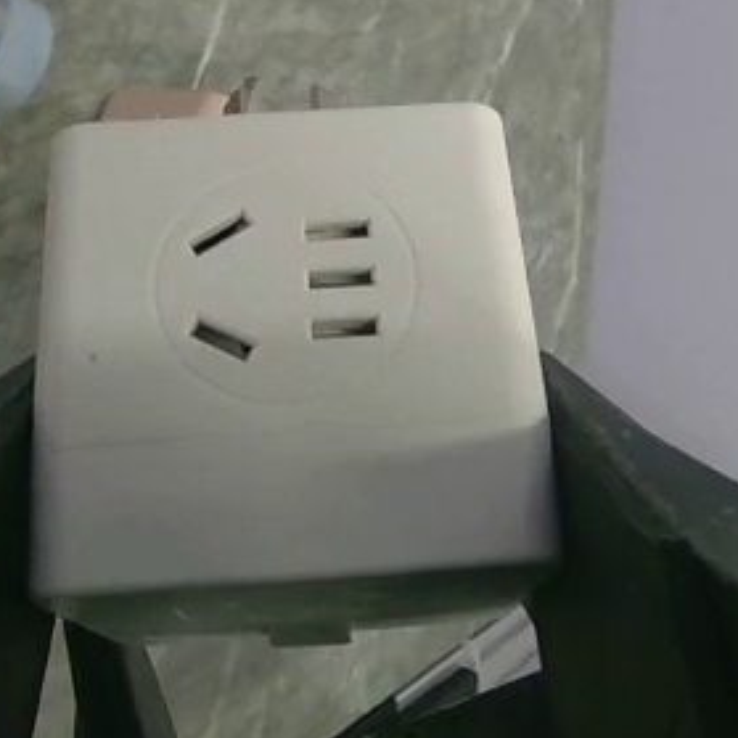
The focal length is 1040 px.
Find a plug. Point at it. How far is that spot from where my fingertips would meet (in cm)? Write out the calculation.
Where the fingertips would meet: at (301, 368), depth ≈ 14.9 cm
Plug: at (289, 395), depth ≈ 11.8 cm
Forward = object depth − fingertip depth = 11.8 − 14.9 = -3.1 cm
Right of the fingertips ≈ 0.0 cm
Down from the fingertips ≈ -0.1 cm
Straight-line distance = √(forward² + right² + down²) = √((-3.1)² + 0.0² + (-0.1)²) = 3.1 cm
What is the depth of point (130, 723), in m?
0.148
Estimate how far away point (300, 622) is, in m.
0.136
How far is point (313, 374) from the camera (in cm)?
11.9
